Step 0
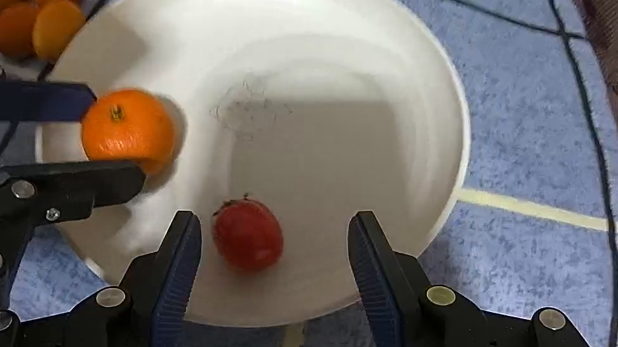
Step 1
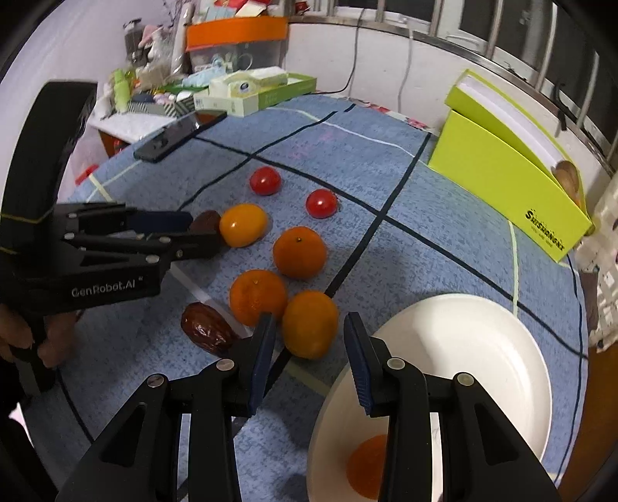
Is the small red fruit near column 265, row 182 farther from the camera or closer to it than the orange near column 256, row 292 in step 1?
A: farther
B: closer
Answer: A
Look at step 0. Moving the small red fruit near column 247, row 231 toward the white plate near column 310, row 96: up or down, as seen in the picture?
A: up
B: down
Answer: A
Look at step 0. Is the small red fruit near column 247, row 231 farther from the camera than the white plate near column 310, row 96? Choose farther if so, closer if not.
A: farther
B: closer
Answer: B
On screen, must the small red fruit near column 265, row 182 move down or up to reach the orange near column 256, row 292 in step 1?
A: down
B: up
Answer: A
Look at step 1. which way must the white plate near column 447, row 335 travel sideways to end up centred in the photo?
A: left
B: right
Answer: A
